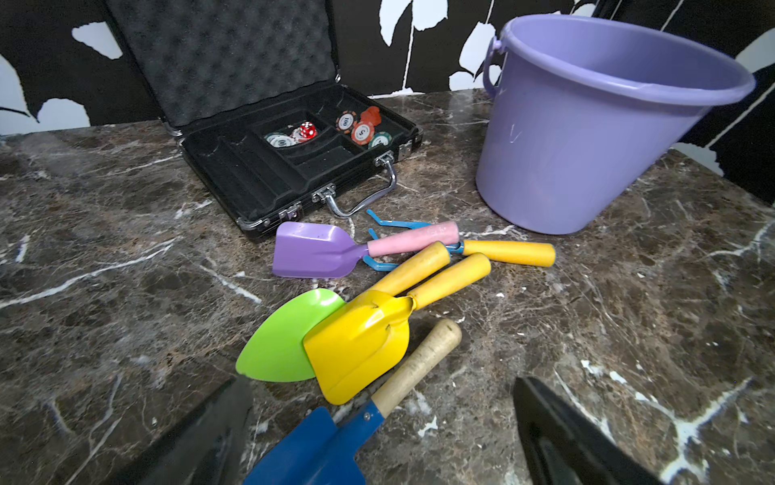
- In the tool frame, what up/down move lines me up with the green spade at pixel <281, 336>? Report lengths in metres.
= 0.091 down
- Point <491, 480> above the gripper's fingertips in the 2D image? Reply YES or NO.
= NO.
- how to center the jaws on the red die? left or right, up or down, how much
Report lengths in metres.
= 0.110 to the left, 0.033 up
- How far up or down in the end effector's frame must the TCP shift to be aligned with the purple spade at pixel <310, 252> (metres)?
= 0.061 down
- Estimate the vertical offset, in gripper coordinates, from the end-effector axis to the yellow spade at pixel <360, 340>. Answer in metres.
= 0.088 down
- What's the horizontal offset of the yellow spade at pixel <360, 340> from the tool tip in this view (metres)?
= 0.017 to the left
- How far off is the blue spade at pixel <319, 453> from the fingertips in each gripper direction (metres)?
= 0.044 to the left, 0.128 down, 0.044 forward
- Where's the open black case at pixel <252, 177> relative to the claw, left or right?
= left
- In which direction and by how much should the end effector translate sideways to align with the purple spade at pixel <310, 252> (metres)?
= 0.076 to the left
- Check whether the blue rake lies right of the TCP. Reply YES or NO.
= YES.
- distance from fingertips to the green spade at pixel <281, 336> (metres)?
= 0.167
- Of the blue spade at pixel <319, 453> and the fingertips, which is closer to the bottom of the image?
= The blue spade at pixel <319, 453>.
